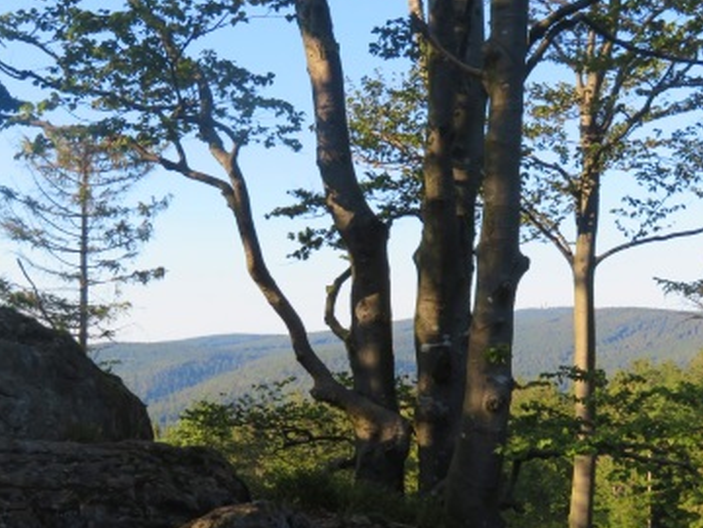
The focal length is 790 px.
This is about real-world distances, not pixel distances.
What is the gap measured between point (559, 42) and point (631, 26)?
129 inches

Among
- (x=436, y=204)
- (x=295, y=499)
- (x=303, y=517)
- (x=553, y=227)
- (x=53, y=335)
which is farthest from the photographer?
(x=553, y=227)

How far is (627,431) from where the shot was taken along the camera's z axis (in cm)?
722

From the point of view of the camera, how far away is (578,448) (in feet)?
22.8

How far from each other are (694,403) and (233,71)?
6.96 metres

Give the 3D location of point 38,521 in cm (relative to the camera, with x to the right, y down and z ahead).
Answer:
(-205, 168, 498)

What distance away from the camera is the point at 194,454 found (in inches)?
252

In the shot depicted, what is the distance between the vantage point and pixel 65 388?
770 centimetres

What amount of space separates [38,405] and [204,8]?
505 cm

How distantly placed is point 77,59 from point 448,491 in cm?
671

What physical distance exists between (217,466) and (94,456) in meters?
1.08

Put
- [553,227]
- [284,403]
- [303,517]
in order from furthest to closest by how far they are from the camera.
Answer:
1. [553,227]
2. [284,403]
3. [303,517]

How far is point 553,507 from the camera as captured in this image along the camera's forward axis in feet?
105

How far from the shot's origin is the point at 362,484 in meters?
7.90

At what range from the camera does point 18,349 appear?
7.60 meters

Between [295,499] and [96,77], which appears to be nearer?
[295,499]

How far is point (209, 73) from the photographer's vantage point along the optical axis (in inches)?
409

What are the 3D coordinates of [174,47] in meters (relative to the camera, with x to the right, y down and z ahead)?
(-2.12, -2.58, 9.54)

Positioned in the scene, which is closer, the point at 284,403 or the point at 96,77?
the point at 96,77

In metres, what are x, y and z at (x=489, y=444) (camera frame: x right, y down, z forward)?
(1.34, 1.77, 7.66)

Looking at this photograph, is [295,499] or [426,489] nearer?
[295,499]

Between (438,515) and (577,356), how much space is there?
381 inches

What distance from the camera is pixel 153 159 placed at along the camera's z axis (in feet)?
34.5
